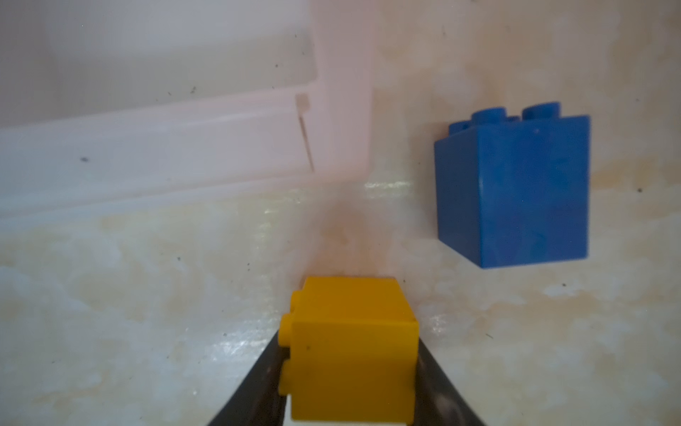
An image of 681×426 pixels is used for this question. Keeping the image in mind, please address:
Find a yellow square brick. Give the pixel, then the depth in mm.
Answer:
(350, 313), 75 mm

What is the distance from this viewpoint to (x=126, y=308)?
0.10m

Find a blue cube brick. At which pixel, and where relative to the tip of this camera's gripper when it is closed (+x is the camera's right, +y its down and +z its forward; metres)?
(511, 192), offset (0.049, -0.053, -0.027)

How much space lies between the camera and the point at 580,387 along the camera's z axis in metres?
0.11

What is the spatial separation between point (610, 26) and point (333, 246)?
136mm

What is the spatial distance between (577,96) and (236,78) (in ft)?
0.44

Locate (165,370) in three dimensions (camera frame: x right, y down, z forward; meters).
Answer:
(-0.079, 0.070, 0.106)

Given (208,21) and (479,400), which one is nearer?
(208,21)

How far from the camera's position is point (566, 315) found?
0.344ft

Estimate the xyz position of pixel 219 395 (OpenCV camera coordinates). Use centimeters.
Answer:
(-5.6, 8.1, 10.7)

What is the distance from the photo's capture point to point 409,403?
0.07 m

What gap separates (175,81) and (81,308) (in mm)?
99

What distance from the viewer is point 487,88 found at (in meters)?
0.10

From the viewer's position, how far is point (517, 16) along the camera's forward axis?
0.301ft

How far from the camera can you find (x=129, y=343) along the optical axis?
0.10 metres

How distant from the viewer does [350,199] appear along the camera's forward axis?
0.10 m
